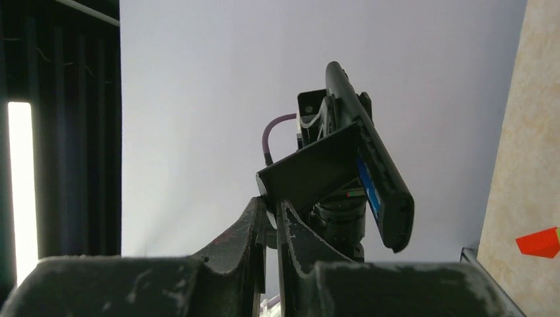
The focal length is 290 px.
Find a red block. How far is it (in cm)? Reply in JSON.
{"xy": [541, 241], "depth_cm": 36.6}
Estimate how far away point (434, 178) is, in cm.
62.5
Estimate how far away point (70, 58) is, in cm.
169.7
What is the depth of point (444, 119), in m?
0.603
